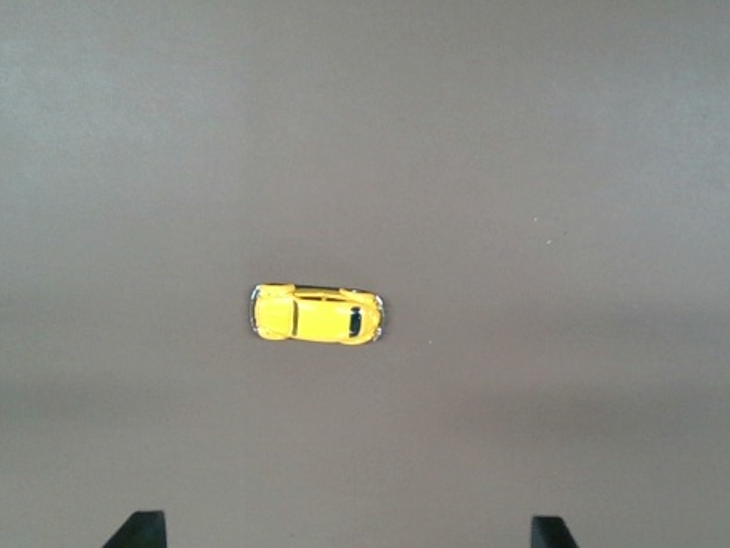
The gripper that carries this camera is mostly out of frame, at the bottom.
Would you say the yellow beetle car is left or right of the gripper? -> left
How far ahead of your fingertips is the yellow beetle car, counting only the way the gripper faces (cm)? Roughly is fine. Number only. -> 35
